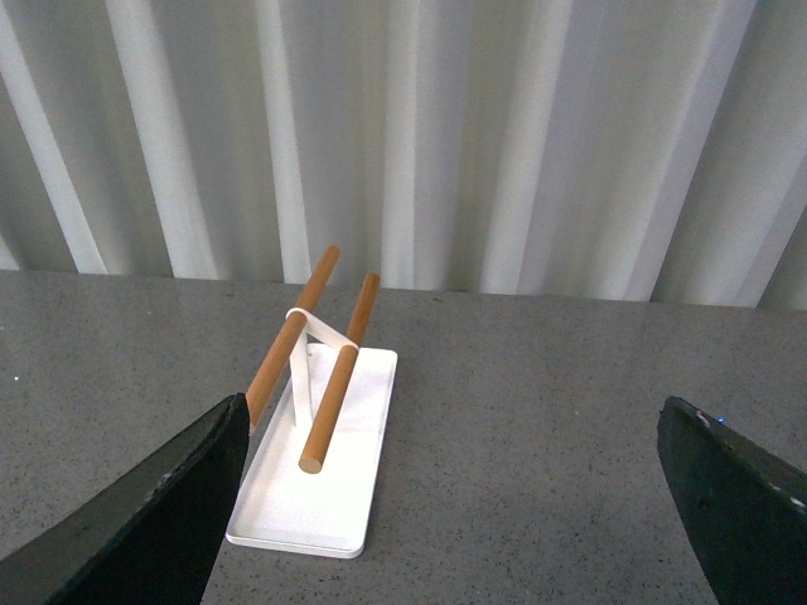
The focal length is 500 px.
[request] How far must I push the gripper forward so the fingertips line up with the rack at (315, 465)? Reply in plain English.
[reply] Still 141 millimeters.
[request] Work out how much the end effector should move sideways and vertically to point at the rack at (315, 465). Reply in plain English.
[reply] Just 62 millimeters to the left and 166 millimeters down.
